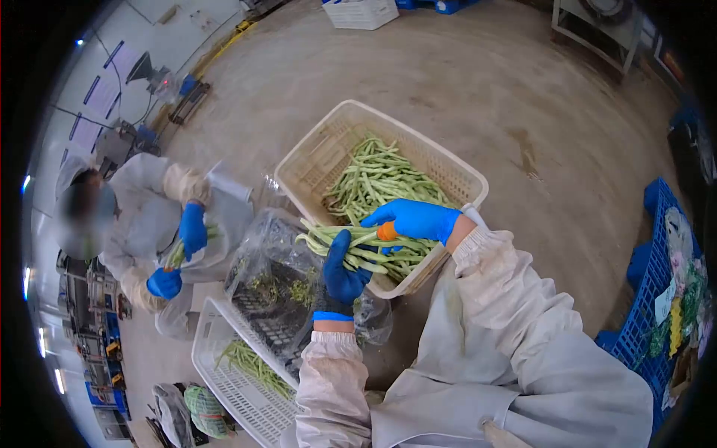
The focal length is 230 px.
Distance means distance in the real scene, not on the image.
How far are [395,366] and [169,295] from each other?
82.3cm

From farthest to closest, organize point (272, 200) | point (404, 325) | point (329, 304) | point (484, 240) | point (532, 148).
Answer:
point (272, 200) > point (532, 148) > point (404, 325) > point (329, 304) > point (484, 240)

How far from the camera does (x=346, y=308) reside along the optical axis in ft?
1.20

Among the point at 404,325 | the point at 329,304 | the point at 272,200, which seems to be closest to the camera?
the point at 329,304

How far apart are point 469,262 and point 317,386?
0.27 m

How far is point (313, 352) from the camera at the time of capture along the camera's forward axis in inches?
11.75

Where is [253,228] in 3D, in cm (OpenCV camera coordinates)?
(-42.0, -2.8, 73.0)

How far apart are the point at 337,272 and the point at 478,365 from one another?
0.981 feet

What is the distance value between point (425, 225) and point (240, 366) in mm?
1183

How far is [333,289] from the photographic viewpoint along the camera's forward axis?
0.35m

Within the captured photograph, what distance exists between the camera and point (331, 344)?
0.31m

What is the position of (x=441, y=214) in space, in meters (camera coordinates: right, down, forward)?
(0.095, -0.031, 0.314)

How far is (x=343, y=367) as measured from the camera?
29.0cm

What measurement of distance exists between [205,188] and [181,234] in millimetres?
167

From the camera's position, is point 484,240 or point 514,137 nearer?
point 484,240

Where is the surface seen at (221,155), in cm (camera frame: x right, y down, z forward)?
(-128.8, -68.3, 155.0)

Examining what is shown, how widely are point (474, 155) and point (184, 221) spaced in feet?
3.77

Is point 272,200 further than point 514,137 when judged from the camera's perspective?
Yes

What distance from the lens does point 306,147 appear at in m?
0.78

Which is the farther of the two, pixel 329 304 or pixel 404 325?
pixel 404 325

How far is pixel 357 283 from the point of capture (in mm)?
386

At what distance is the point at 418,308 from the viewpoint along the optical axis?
2.531 feet

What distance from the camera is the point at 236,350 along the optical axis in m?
0.94
